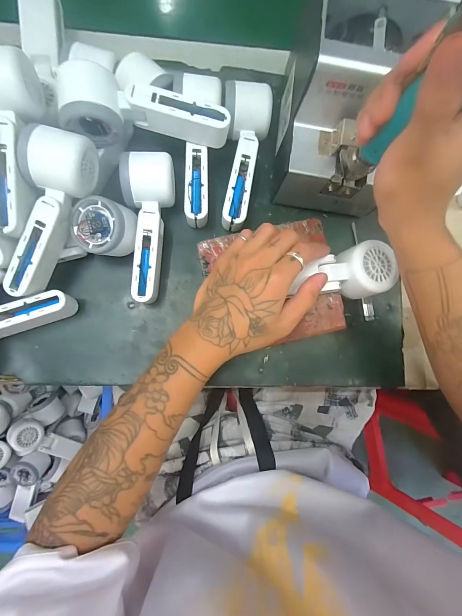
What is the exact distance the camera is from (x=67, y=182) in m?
0.28

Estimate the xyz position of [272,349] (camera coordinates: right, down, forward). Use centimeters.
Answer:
(5.0, 5.0, 36.2)

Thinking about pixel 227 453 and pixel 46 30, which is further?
pixel 227 453

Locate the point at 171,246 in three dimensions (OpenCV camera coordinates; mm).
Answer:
(-72, -75, 362)

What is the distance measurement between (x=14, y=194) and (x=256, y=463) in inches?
16.97

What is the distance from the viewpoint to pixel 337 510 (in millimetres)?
313

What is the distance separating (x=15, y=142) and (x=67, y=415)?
643 millimetres

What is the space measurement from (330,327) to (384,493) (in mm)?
802

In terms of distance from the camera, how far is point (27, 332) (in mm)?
338

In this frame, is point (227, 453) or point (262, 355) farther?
point (227, 453)

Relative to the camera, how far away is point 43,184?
0.937 feet

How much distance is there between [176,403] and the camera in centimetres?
27.4

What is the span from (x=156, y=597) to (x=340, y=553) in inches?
6.30

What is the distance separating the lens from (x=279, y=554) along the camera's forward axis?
27.8 cm

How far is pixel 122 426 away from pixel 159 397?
1.70 inches

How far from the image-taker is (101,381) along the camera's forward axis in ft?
1.12

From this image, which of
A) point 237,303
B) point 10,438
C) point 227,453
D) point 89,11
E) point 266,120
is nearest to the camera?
point 237,303

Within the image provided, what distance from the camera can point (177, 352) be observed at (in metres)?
0.28

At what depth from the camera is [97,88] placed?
29.3 cm

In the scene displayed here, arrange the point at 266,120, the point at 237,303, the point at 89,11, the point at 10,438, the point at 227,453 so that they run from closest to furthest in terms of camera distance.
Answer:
the point at 237,303 → the point at 266,120 → the point at 227,453 → the point at 10,438 → the point at 89,11

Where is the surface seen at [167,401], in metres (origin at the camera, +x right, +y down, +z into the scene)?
(-0.058, 0.086, 0.273)

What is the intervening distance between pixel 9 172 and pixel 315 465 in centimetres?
51.4
